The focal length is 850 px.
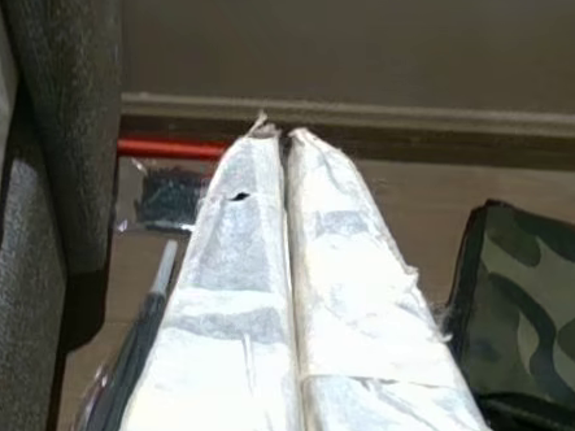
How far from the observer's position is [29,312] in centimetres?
55.0

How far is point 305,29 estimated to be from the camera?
845 mm

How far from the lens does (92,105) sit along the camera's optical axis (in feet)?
1.973

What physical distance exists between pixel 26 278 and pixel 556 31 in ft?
1.919

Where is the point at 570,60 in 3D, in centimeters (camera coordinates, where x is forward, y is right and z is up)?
(89.1, 28.4, 15.9)

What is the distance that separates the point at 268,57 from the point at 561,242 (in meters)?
0.346

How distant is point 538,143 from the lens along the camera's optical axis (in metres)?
0.974

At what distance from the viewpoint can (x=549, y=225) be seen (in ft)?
2.387

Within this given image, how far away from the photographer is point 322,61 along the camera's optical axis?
0.881 meters

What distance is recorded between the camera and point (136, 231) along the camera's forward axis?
896mm

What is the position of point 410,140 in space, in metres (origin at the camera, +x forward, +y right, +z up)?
(0.965, 0.133, 0.084)

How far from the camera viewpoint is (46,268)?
2.008 feet

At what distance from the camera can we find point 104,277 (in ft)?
2.820

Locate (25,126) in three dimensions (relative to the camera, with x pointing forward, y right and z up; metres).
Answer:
(0.555, -0.181, 0.060)
